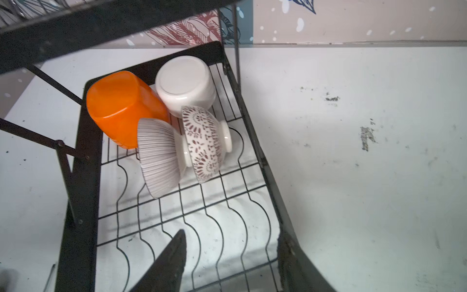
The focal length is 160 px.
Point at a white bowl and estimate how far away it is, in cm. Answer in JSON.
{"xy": [185, 86], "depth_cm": 28.1}
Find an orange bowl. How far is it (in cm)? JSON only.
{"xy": [122, 100], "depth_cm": 25.1}
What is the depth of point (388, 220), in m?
0.245
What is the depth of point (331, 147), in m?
0.296
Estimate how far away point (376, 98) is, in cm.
32.6
